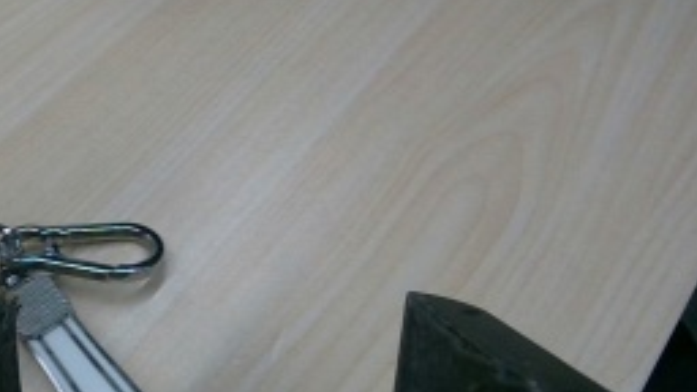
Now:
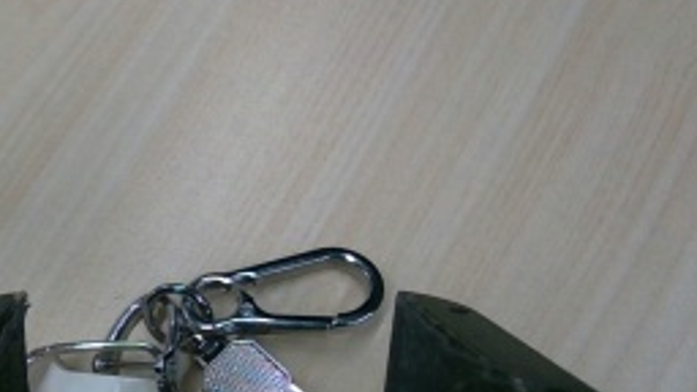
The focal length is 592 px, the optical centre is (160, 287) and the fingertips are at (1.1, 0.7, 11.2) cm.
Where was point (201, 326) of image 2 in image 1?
[10, 260]
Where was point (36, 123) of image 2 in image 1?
out of view
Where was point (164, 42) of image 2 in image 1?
[49, 65]
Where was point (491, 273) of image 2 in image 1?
[254, 261]
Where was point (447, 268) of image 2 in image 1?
[222, 252]
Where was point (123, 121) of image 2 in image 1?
[1, 113]
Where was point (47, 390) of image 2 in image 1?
out of view
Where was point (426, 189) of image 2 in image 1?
[219, 194]
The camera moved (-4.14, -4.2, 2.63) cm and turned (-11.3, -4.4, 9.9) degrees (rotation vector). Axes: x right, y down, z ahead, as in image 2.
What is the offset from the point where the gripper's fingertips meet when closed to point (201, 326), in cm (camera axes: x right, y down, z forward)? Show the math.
Match in image 1: (10, 260)
Lens distortion: small
With the camera's turn undone = (10, 260) rotated by (11.3, 4.4, -9.9) degrees = (42, 165)
Disparity in y = 165 - 326 = -161 px
Pixels from centre = 165 - 287 = -122 px
Depth = (focal length * move down - pixels from centre * move ahead) / disparity = (592 * (-4.2) - (-122) * 2.63) / (-161) = (-2486.4 - (-320.86)) / (-161) = -2165.54 / (-161) = 13.5 cm
Right of the camera = (x - centre x) * depth / focal length = (201 - 160) * 13.5 / 592 = 0.9 cm
Down from the camera = (y - centre y) * depth / focal length = (326 - 287) * 13.5 / 592 = 0.9 cm
From the fingertips = (right, down, depth) - fingertips = (0.9, 0.9, 13.5) - (1.1, 0.7, 11.2) = (-0.2, 0.2, 2.3) cm
Between the fingers? no
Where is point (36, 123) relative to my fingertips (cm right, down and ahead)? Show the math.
Match in image 1: out of view, so can't triangulate
Depth ≈ 16.6 cm
Right of the camera = (x - centre x) * depth / focal length = (36 - 160) * 16.6 / 592 = -3.5 cm
Down from the camera = (y - centre y) * depth / focal length = (123 - 287) * 16.6 / 592 = -4.6 cm
From the fingertips = (right, down, depth) - fingertips = (-3.5, -4.6, 16.6) - (1.1, 0.7, 11.2) = (-4.6, -5.3, 5.4) cm
Between the fingers? no
